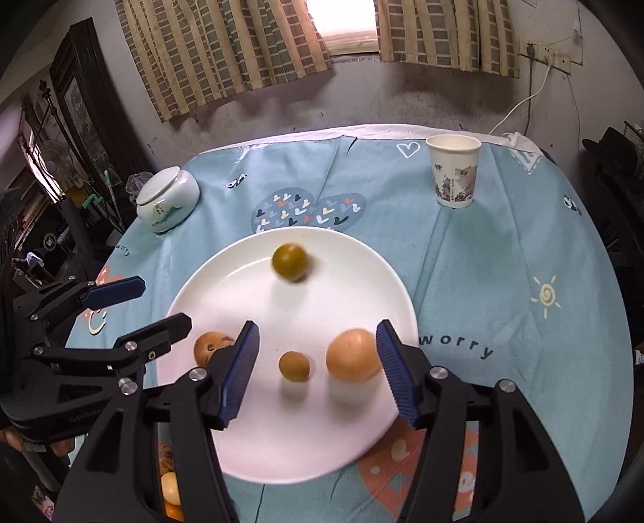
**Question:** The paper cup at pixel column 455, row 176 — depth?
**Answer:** 0.246m

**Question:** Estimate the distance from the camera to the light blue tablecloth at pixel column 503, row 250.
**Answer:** 0.221m

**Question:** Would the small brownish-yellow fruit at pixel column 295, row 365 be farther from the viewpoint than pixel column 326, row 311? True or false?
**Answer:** False

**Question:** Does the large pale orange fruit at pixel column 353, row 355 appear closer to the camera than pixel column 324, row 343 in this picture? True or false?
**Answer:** True

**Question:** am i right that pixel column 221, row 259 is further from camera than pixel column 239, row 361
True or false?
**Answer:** True

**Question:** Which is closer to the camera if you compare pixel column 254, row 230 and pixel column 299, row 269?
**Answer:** Pixel column 299, row 269

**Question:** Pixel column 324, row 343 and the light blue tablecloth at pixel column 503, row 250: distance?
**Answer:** 0.220m

